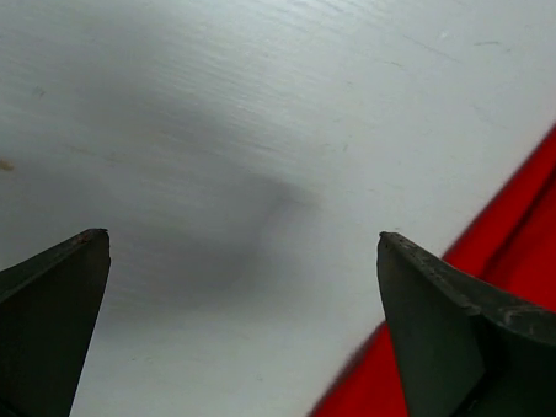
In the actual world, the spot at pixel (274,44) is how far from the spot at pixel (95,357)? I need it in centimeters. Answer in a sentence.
The actual distance between the spot at pixel (274,44) and the spot at pixel (95,357) is close to 15.1 centimeters.
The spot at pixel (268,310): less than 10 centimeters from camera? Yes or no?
No.
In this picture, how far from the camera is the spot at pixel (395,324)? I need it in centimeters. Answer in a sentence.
The spot at pixel (395,324) sits 13.2 centimeters from the camera.
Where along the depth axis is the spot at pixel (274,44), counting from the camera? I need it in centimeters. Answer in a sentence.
The spot at pixel (274,44) has a depth from the camera of 16.7 centimeters.
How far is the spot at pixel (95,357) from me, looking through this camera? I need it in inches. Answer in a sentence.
The spot at pixel (95,357) appears at a camera distance of 8.2 inches.
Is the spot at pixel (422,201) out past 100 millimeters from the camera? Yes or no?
Yes.
